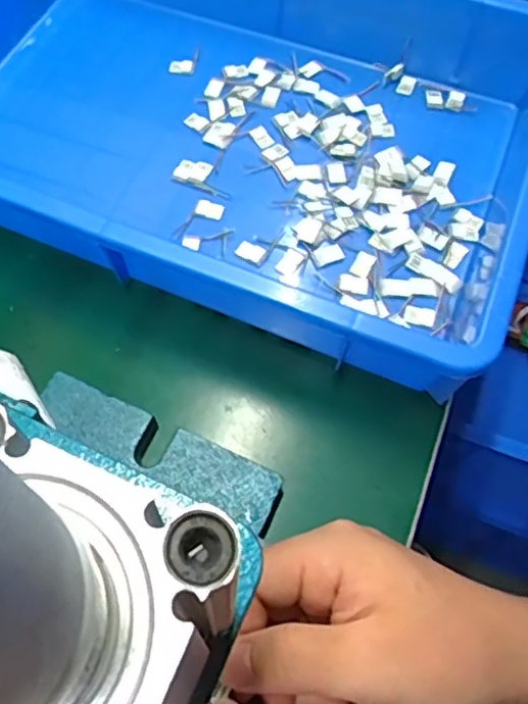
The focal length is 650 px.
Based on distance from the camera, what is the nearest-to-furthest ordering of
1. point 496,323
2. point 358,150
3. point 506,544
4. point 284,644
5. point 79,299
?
point 284,644
point 496,323
point 79,299
point 358,150
point 506,544

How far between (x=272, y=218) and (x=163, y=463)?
18.4cm

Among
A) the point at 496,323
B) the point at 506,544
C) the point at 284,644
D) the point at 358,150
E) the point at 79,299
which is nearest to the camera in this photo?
the point at 284,644

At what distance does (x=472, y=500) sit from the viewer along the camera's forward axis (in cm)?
86.1

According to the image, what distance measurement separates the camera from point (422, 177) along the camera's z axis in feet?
1.52

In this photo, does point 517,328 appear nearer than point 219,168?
No

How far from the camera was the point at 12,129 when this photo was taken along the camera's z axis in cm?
48.0

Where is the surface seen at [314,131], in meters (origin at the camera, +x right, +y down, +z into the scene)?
(0.037, -0.165, 0.479)

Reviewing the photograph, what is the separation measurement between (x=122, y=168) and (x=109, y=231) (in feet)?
0.42

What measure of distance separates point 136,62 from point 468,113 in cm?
26.4

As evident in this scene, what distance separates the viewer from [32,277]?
425mm

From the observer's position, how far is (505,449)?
711 millimetres

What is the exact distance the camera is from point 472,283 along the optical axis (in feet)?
1.41

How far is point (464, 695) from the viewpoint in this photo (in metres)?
0.26

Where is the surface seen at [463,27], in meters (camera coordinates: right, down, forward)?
(0.144, -0.237, 0.472)

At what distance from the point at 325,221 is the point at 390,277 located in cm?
5.8

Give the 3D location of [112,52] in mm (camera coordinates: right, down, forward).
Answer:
(-124, -247, 511)

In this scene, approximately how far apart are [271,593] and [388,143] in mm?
335

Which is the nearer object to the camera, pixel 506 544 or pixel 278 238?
pixel 278 238

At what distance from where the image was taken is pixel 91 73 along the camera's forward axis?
0.50 metres

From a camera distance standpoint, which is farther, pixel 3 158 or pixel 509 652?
pixel 3 158

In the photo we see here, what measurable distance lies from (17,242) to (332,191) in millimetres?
222

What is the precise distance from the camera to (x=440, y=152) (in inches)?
18.73
